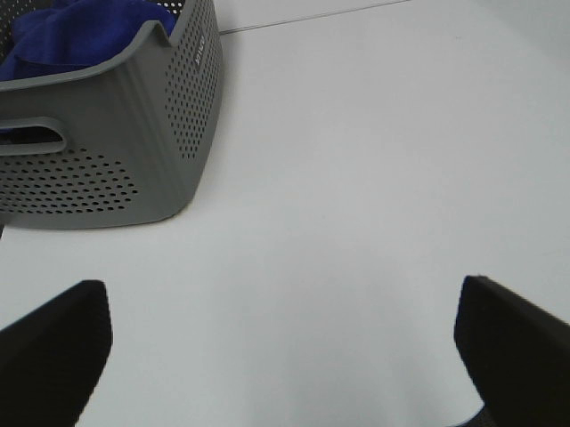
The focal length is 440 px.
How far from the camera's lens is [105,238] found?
449 millimetres

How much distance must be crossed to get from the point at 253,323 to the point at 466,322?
28.2 cm

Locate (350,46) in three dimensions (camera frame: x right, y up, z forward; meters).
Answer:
(0.096, 0.211, 0.632)

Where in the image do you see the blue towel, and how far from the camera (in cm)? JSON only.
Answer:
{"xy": [80, 27], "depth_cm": 54.5}

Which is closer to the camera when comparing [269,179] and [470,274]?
[470,274]

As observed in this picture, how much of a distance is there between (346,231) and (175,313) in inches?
6.95

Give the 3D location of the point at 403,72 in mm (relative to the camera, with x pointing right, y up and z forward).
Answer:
(158, 161, 582)

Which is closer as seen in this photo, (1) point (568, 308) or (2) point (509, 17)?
(1) point (568, 308)

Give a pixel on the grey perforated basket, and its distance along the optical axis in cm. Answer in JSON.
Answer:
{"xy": [168, 133], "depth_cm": 39.4}

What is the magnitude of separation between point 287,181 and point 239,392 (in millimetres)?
219

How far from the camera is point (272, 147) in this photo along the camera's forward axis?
1.687ft

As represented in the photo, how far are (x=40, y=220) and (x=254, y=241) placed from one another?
0.697 feet

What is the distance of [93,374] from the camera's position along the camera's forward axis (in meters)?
0.110

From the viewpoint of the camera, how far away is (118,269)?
16.70 inches

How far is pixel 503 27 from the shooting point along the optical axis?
0.628m

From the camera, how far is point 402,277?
39.3cm

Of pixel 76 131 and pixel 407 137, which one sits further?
pixel 407 137

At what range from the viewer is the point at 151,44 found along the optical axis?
13.64 inches

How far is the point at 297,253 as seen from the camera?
0.418 meters
